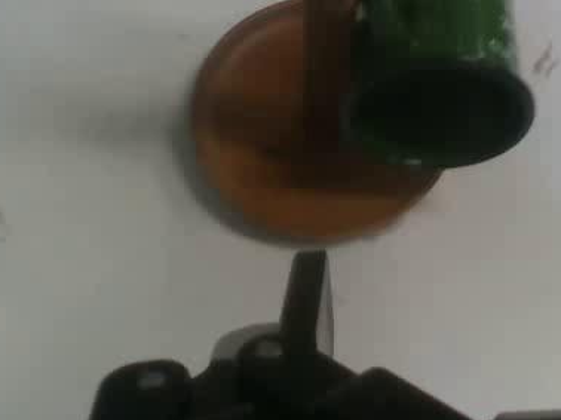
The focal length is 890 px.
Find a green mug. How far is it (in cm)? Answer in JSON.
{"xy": [440, 98], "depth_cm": 45.4}
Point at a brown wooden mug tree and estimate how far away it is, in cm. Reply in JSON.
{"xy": [275, 155], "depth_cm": 48.8}
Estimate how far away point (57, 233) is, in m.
0.475
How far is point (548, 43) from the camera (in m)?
0.550
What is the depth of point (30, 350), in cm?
45.0
